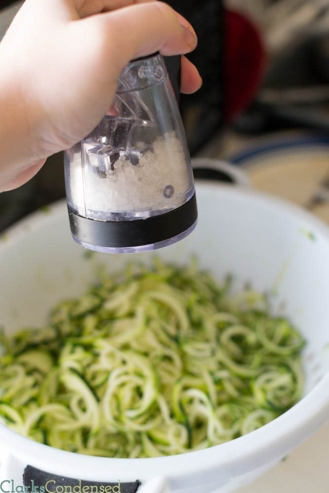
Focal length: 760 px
[request] At what distance from the camera does the salt grinder at <132, 168> appear?
(A) 0.352 m (B) 0.048 m (C) 0.181 m (D) 0.093 m
[reply] (A) 0.352 m
[request] How far back from the lens is the spot at pixel <69, 19>?
(A) 0.198 m (B) 0.532 m (C) 0.121 m (D) 0.325 m
[reply] (D) 0.325 m
[request] depth from camera for the spot at pixel <32, 42>
(A) 0.708 m (B) 0.326 m
[reply] (B) 0.326 m
[request] Is the spot at pixel <6, 363> at less than 0.3 m from the camera?
(A) Yes (B) No
[reply] (B) No
